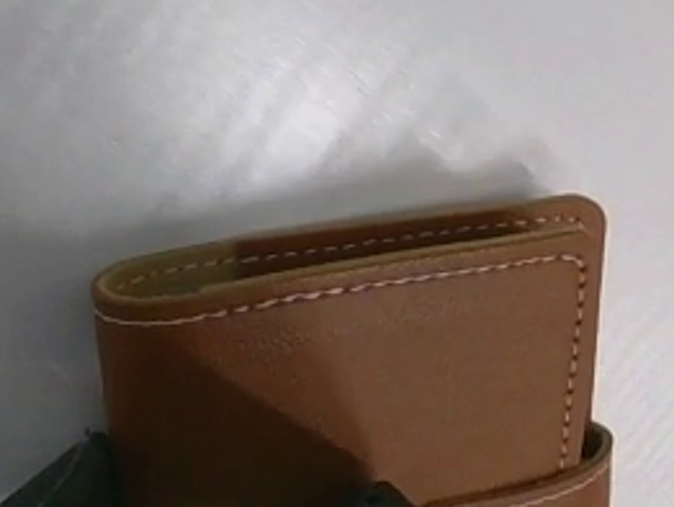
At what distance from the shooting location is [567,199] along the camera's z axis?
15.9cm

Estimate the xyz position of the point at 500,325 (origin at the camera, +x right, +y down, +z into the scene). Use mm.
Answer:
(24, 11, 148)

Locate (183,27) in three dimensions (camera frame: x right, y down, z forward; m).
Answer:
(-0.020, -0.029, 0.133)

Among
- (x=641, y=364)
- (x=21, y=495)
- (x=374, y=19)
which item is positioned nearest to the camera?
(x=21, y=495)

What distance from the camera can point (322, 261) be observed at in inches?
5.74

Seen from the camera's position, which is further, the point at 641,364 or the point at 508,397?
the point at 641,364

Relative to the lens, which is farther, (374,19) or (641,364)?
(641,364)

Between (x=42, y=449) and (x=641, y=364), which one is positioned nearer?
(x=42, y=449)

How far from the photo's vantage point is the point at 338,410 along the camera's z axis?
141 mm

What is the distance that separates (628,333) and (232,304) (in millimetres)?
85

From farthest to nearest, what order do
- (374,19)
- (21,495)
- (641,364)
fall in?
(641,364) → (374,19) → (21,495)

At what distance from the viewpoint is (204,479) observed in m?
0.14

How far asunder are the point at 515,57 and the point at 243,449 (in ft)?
0.23

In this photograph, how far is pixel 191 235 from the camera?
0.14 meters

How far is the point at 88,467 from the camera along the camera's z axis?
136 millimetres

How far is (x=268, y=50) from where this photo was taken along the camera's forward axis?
139mm

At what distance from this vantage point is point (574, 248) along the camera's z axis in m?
0.15

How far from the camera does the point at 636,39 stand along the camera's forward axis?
0.17 meters

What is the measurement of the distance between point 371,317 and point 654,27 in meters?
0.07

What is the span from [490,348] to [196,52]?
59 mm

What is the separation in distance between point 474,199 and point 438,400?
33 millimetres

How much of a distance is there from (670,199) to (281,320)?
0.262 ft

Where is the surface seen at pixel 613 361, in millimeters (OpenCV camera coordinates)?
(50, 20, 185)
